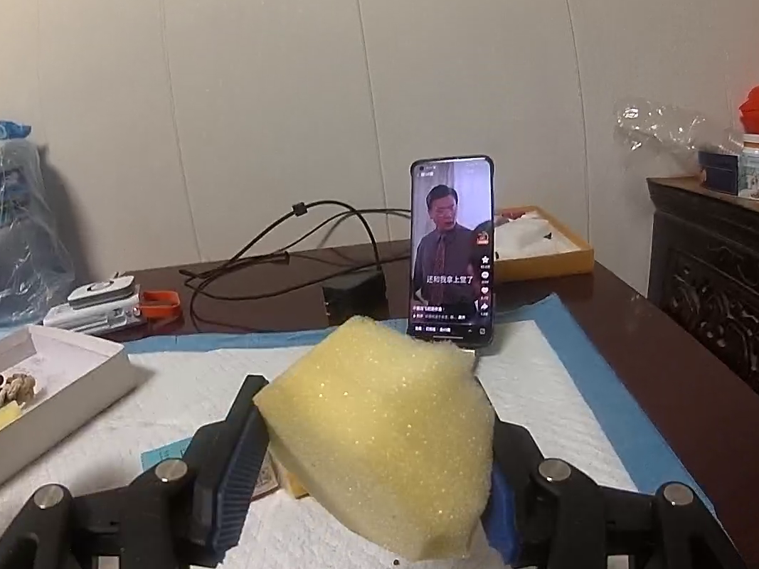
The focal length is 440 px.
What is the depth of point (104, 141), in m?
0.818
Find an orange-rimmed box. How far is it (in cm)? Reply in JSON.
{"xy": [572, 261], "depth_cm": 48.4}
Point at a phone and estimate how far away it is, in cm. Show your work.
Position in the image: (454, 190)
Opposite edges: (410, 251), (494, 251)
Size in the image = 494 - 410 = 84 px
Real size: about 7.2 cm
Distance = focal length * real size / size in the image = 440 * 7.2 / 84 = 37.7 cm
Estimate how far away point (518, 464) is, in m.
0.079
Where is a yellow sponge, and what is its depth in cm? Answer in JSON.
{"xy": [383, 421], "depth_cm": 8.6}
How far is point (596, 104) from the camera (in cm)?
69.0
